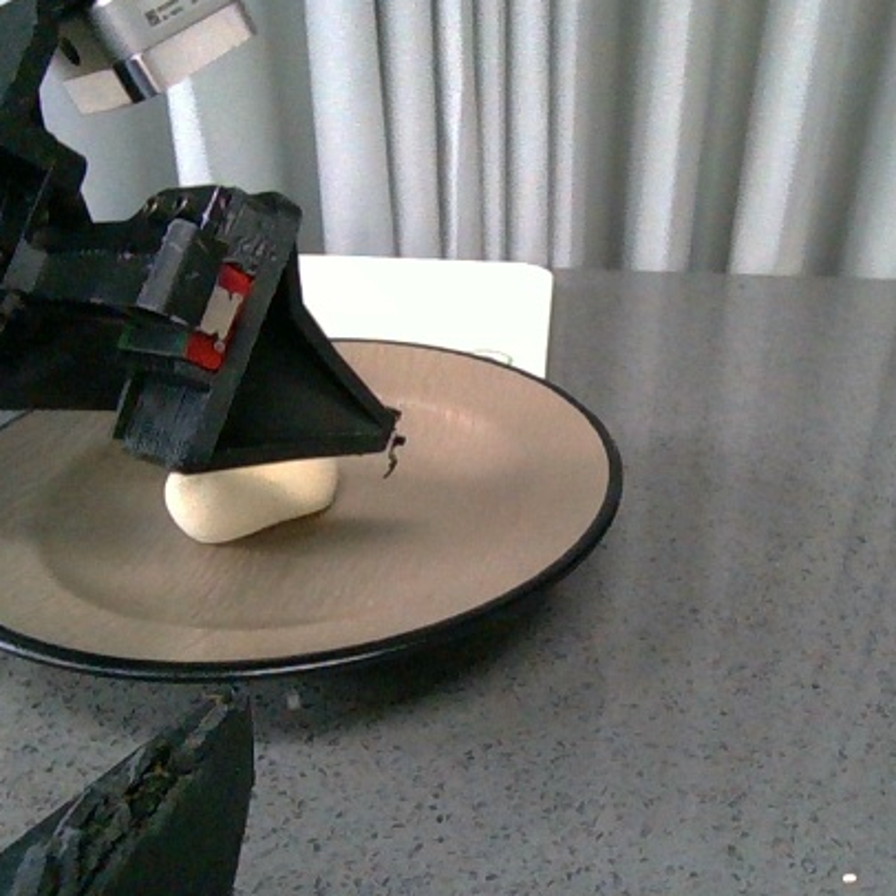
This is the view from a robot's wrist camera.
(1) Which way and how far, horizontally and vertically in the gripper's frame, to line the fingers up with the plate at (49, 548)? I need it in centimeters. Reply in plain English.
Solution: The alignment correction needed for the plate at (49, 548) in the gripper frame is 15.7 centimeters left and 7.6 centimeters down.
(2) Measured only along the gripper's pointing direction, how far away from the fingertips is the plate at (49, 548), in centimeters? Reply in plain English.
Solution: The gripper's remaining advance to be level with the plate at (49, 548) is 15.8 centimeters.
